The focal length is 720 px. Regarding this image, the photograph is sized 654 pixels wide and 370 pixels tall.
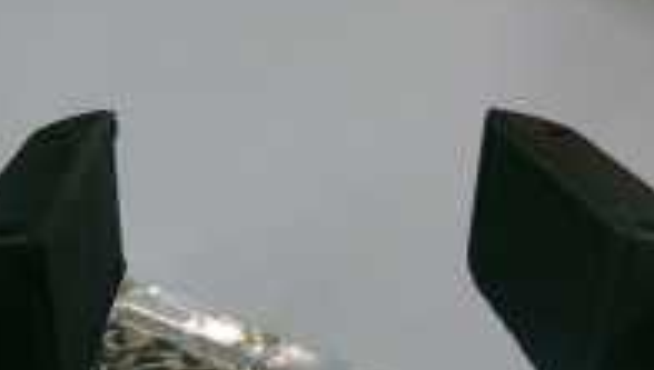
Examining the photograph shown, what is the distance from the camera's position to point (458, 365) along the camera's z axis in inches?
9.47

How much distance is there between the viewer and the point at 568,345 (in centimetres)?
8.9

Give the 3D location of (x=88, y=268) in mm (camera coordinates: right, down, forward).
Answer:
(-30, 10, 88)

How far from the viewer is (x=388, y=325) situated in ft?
0.815

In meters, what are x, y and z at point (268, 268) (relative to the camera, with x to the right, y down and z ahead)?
(-0.021, 0.030, 0.258)

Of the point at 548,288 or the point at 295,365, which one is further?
the point at 295,365

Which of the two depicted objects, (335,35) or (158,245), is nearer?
(158,245)

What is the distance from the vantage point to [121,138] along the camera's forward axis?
0.957 ft

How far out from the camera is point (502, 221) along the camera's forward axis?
10.5cm

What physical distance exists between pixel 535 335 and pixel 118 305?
16.9 centimetres

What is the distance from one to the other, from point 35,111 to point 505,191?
0.246 m

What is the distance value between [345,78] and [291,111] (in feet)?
0.113

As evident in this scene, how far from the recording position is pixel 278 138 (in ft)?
0.991

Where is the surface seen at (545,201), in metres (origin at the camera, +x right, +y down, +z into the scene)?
(0.027, 0.002, 0.094)

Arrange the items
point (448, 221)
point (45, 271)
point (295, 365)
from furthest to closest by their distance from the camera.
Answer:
point (448, 221) → point (295, 365) → point (45, 271)

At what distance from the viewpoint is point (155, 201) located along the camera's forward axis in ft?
0.892

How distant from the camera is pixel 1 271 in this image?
0.072 meters

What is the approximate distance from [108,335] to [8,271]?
15.9 centimetres

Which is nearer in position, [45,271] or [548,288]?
[45,271]

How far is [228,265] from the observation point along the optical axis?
25.7 cm

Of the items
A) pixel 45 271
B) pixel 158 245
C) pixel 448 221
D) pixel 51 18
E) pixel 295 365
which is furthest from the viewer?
pixel 51 18

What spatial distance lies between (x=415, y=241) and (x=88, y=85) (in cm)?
15.6

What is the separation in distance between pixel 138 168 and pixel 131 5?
0.110m
